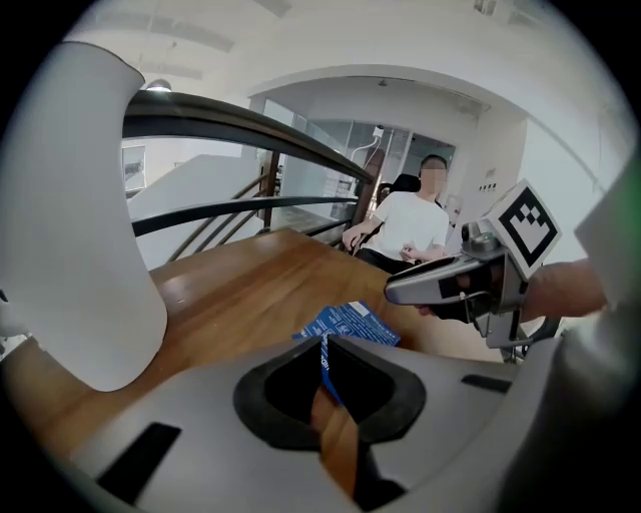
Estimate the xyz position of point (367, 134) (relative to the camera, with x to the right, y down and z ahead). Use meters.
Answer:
(0.931, -2.686, 2.666)

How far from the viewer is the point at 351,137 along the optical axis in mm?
2863

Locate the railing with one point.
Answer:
(250, 120)

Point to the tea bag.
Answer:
[352,323]

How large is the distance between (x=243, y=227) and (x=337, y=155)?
1.872 meters

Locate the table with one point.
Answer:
[250, 291]

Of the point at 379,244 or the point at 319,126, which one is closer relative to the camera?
the point at 379,244

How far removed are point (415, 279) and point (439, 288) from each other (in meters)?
0.026

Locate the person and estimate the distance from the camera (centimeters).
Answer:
[417,225], 84.7 centimeters

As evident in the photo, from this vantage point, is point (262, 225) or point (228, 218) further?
point (262, 225)

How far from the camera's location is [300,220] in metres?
3.164

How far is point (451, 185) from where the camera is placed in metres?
2.086

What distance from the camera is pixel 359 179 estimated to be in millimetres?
1044

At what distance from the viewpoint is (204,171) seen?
4.172 ft

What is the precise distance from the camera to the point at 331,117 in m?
2.774

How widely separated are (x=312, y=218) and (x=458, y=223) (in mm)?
2866

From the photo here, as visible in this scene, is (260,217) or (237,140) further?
(260,217)

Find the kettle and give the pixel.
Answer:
[69, 231]

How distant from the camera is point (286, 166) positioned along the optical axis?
341.2 cm

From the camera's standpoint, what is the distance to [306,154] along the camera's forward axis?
0.478 metres

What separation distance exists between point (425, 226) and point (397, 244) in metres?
0.218

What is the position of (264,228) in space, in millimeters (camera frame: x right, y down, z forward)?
(-940, -475, 2294)
